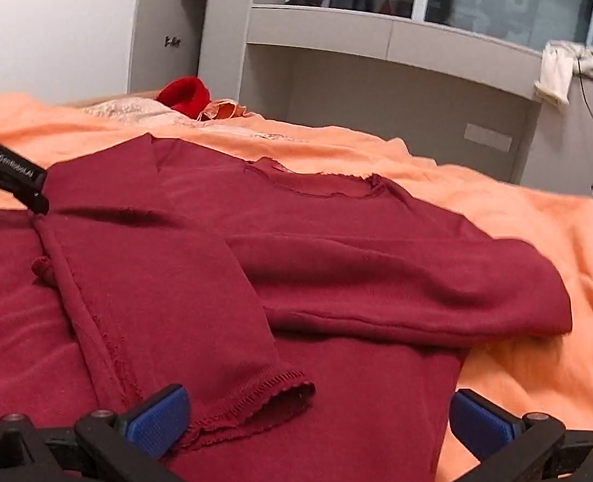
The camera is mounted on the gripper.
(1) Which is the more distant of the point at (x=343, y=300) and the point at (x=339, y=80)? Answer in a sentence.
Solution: Between the point at (x=343, y=300) and the point at (x=339, y=80), the one lying at greater depth is the point at (x=339, y=80).
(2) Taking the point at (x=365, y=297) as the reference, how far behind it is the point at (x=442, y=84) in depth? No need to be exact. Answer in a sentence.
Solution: The point at (x=442, y=84) is more remote from the camera than the point at (x=365, y=297) by 177cm.
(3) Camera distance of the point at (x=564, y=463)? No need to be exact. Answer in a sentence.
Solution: The point at (x=564, y=463) lies at roughly 7cm from the camera.
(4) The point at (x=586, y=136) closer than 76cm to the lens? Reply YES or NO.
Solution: NO
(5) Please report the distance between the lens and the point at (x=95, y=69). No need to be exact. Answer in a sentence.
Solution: The point at (x=95, y=69) appears at a camera distance of 174cm.
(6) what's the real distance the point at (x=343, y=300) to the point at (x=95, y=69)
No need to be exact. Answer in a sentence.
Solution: The point at (x=343, y=300) and the point at (x=95, y=69) are 205cm apart.
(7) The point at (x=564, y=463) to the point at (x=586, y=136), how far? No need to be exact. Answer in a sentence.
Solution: The direct distance between the point at (x=564, y=463) and the point at (x=586, y=136) works out to 171cm.
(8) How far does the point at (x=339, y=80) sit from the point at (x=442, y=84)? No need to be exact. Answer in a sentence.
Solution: The straight-line distance between the point at (x=442, y=84) and the point at (x=339, y=80) is 60cm.
